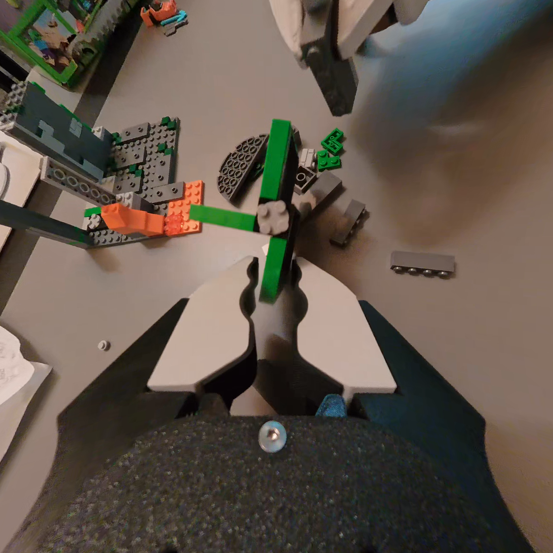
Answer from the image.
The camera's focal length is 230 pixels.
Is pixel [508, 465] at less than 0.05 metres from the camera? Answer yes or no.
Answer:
No
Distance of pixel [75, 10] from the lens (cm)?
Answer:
27.3 centimetres from the camera.
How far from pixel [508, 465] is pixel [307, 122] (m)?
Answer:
Around 0.251 metres, point to point.
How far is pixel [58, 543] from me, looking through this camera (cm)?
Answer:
Around 3.6 centimetres.
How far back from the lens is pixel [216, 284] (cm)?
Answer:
Somewhere near 10.2 centimetres.
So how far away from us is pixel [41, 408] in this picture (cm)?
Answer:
Somewhere near 19.6 centimetres.
